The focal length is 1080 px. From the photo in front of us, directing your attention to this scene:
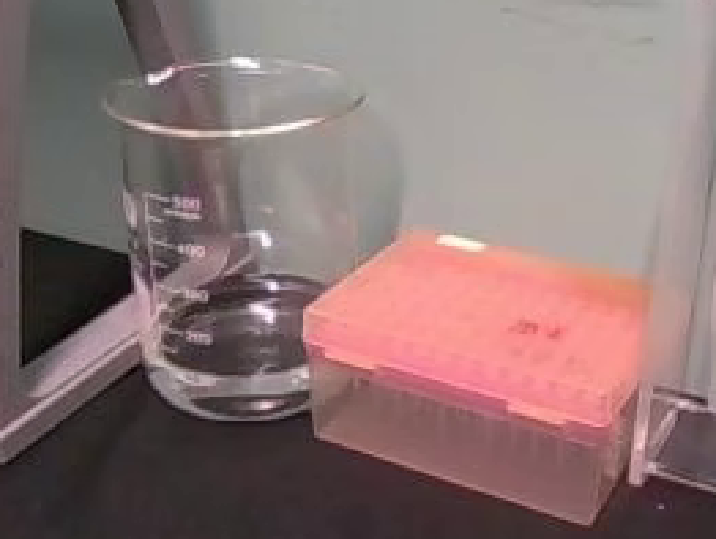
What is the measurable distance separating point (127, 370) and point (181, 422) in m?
0.044

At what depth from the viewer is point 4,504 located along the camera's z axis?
37.5cm

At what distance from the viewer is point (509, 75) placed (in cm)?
41.1

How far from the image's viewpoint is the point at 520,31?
40.2 cm

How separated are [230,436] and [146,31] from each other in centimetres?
16.1

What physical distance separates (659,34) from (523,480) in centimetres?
16.4

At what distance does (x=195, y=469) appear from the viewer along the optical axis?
38.9 centimetres

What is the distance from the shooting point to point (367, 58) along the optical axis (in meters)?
0.440

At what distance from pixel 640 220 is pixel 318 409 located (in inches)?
5.58

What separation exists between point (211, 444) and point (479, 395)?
0.108m

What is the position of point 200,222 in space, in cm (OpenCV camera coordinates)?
(-5.3, -1.6, 37.9)

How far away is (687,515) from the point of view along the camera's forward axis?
35.5 centimetres

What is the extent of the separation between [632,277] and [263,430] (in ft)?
0.508

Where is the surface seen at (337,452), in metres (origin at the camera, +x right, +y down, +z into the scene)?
(-0.007, 0.067, 0.395)

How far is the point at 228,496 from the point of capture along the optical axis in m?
0.376

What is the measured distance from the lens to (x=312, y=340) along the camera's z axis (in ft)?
1.259

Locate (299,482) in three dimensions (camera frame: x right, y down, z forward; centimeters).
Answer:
(-2.0, 7.5, 38.1)

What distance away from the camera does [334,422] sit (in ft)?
1.303
